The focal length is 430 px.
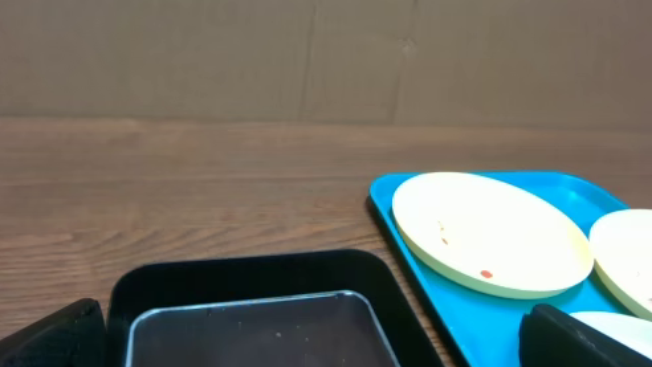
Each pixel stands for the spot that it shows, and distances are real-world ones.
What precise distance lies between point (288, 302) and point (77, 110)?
404 millimetres

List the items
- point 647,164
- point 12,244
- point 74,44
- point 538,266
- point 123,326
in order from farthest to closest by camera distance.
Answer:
point 647,164
point 74,44
point 538,266
point 12,244
point 123,326

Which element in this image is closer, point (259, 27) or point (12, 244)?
point (12, 244)

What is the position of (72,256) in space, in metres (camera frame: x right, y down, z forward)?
(-0.204, 0.058, 0.339)

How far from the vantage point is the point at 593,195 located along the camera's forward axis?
20.71 inches

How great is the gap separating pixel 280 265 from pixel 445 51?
46.5cm

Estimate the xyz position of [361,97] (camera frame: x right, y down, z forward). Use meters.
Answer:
(0.051, -0.127, 0.636)

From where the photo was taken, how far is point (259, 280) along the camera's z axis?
308 millimetres

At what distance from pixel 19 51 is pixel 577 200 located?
0.687 metres

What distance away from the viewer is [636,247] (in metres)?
0.443

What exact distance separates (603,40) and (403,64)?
352 millimetres

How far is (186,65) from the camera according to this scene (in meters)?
0.547

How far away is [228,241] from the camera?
1.248 feet

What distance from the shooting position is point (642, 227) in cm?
45.8

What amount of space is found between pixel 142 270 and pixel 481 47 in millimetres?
575

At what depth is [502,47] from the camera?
2.153ft

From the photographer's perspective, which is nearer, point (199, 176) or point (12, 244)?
point (12, 244)

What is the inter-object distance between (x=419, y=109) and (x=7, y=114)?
564 millimetres

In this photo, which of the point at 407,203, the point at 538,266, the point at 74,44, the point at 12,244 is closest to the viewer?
the point at 12,244

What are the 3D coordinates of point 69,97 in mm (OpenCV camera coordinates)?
(-323, -108, 527)

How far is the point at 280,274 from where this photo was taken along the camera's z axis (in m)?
0.311

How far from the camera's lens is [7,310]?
287 millimetres

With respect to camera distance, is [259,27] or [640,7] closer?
[259,27]
